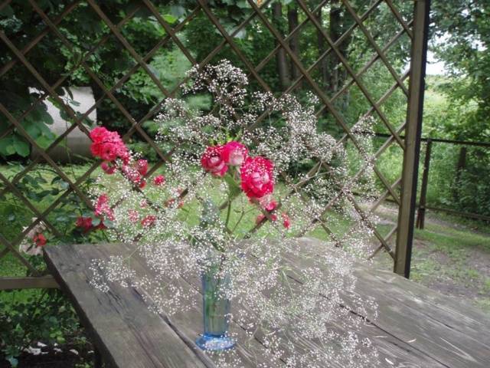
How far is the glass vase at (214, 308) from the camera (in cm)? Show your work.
Edge pixels: (209, 267), (215, 350)
Physical size ≈ 16.1 cm
Apparent size = sqrt((215 - 209)^2 + (350 - 267)^2) = 83 px
Focal length ≈ 590 px
Depth = focal length * physical size / apparent size = 590 * 16.1 / 83 = 114.4 cm
